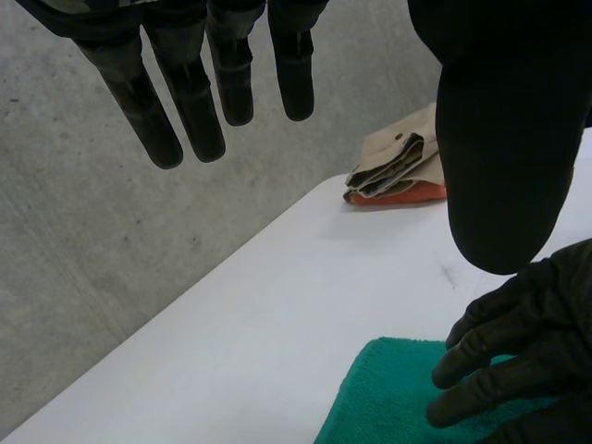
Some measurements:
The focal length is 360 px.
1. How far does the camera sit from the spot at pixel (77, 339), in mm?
603
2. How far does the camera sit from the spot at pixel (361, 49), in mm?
1172
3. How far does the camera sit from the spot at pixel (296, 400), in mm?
350
